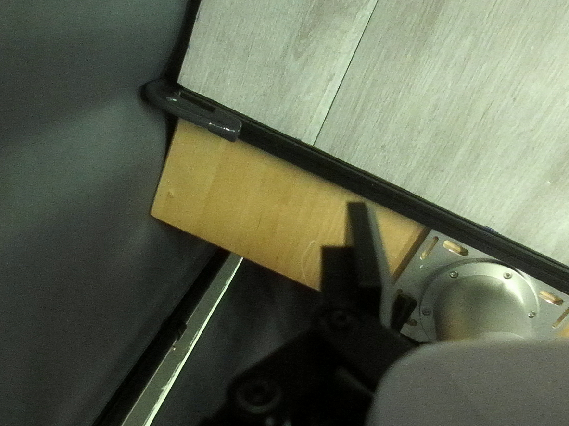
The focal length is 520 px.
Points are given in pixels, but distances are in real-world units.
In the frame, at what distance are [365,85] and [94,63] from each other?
0.26 meters

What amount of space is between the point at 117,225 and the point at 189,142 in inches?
4.14

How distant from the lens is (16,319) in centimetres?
33.3

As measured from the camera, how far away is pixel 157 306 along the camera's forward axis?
21.66 inches

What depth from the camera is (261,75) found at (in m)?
0.53

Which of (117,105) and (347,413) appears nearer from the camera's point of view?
(347,413)

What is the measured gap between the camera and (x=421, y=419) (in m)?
0.07

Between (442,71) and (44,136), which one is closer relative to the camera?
(44,136)

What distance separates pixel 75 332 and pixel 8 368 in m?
0.07

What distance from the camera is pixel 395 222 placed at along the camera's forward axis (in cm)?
55.2

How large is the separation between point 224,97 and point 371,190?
0.18 m

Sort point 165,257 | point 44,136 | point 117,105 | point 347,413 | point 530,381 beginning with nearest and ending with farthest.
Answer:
point 530,381 < point 347,413 < point 44,136 < point 117,105 < point 165,257

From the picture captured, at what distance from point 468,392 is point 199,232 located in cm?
45.2

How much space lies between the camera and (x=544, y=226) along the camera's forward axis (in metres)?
0.53

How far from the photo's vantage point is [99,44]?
0.35 meters

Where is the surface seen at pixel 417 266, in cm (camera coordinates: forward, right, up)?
(56.3, 14.6, -5.9)

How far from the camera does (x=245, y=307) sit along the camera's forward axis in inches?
26.77

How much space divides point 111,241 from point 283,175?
169 mm

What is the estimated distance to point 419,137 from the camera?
1.701 feet

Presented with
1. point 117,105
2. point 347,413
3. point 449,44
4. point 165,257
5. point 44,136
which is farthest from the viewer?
point 165,257

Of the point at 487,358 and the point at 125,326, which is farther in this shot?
the point at 125,326

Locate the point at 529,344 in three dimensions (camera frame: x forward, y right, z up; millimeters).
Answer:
(80, 39, -21)

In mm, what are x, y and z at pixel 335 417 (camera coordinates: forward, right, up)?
(110, 11, -44)
